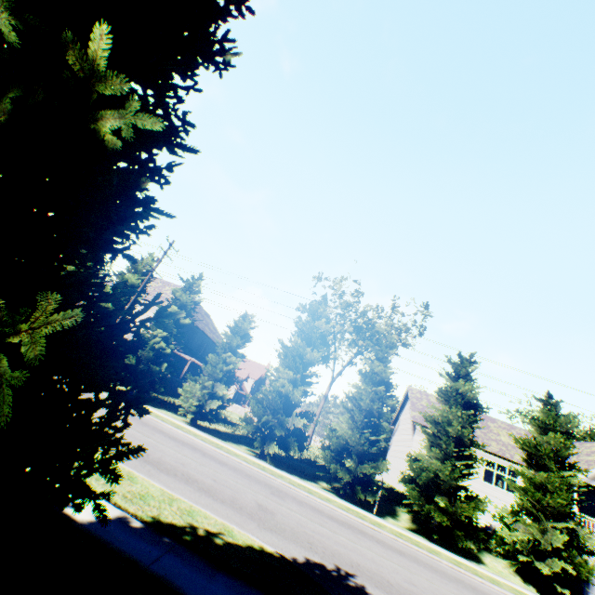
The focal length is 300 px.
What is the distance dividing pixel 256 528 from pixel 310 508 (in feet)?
18.5

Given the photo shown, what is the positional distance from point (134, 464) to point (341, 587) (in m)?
6.09

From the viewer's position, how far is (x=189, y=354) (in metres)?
33.4

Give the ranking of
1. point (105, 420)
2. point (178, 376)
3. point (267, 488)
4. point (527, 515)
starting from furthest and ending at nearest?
point (178, 376) → point (527, 515) → point (267, 488) → point (105, 420)

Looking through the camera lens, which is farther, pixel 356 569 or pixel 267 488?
pixel 267 488

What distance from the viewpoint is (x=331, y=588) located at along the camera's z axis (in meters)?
6.17

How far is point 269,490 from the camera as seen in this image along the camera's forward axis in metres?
12.2

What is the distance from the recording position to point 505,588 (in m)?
13.1

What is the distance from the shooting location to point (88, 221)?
280 cm

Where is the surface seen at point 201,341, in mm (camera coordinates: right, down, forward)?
(-12088, 5548, 37375)

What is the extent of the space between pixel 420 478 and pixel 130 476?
17.1 metres

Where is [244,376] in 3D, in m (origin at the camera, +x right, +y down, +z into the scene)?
(-10.30, 15.41, 58.34)

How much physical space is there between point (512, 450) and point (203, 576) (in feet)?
110

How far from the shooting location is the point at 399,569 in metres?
9.45

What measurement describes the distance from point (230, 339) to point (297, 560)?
16.7 meters

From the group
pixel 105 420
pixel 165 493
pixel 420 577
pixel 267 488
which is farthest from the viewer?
pixel 267 488

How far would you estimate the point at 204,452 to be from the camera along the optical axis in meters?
14.1

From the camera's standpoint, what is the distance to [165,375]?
2397 centimetres

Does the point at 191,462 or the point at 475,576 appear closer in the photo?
the point at 191,462

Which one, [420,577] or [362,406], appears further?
[362,406]

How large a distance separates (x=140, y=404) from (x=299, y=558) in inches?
245

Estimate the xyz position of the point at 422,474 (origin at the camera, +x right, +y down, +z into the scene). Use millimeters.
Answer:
(7257, 10278, 17266)

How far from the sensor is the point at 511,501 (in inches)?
1004
